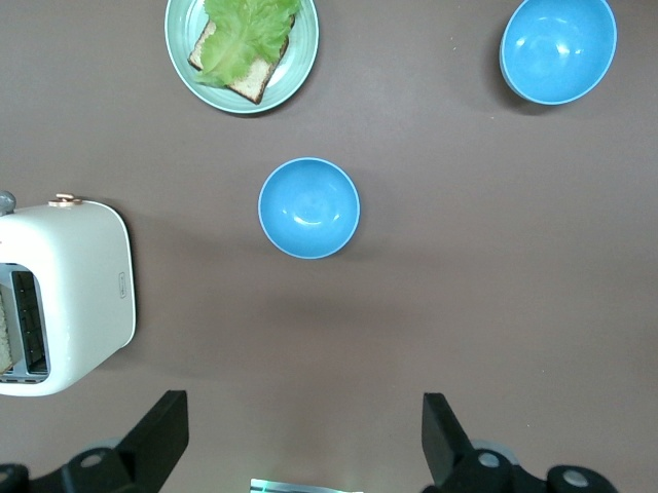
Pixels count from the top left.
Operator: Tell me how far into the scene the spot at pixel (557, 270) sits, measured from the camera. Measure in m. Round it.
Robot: Estimated at 0.58m.
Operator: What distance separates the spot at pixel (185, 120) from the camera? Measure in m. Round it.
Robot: Depth: 0.56m.
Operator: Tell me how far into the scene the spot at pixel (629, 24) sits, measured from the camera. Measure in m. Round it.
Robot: The spot at pixel (629, 24) sits about 0.51m away.
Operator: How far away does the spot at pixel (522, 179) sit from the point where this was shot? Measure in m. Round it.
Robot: Depth: 0.56m.
